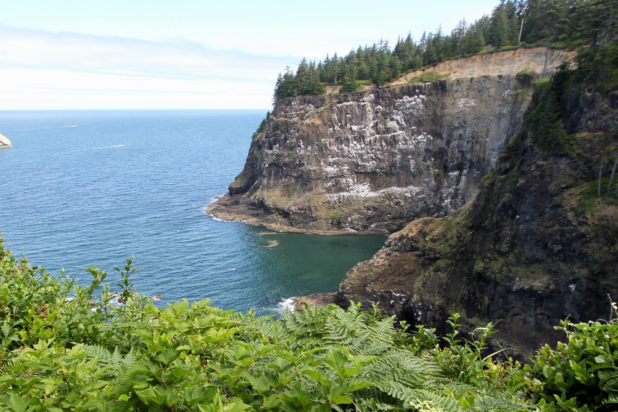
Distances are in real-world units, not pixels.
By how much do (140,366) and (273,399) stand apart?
3.02 ft

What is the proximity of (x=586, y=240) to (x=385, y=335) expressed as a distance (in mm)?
43620

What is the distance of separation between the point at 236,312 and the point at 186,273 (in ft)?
183

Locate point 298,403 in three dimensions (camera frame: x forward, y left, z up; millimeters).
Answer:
(2950, 79, -1316)

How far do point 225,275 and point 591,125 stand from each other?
41416 mm

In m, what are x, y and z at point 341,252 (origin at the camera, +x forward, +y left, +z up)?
(72.07, -4.61, -7.47)

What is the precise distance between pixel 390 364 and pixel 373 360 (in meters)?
0.33

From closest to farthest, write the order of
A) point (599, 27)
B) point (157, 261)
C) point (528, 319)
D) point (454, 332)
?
point (454, 332) → point (528, 319) → point (599, 27) → point (157, 261)

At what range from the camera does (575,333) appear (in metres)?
6.33

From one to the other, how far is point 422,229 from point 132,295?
51881 millimetres

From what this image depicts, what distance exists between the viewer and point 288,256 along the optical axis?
227ft

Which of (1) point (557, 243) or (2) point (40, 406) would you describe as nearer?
(2) point (40, 406)

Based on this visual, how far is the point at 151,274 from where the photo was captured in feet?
184

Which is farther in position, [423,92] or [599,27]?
[423,92]

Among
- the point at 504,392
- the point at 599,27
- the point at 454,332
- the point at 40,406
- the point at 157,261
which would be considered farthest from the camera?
the point at 157,261

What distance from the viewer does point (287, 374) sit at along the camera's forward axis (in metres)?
3.16

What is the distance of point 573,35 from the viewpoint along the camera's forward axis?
5926 cm

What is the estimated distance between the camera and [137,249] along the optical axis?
6488 centimetres

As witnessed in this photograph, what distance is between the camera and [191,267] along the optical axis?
60.7 meters

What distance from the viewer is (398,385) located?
11.6ft

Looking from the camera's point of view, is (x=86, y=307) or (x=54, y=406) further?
(x=86, y=307)

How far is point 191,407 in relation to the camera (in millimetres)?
2907

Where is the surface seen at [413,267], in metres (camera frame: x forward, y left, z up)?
(53.52, -11.44, -7.19)
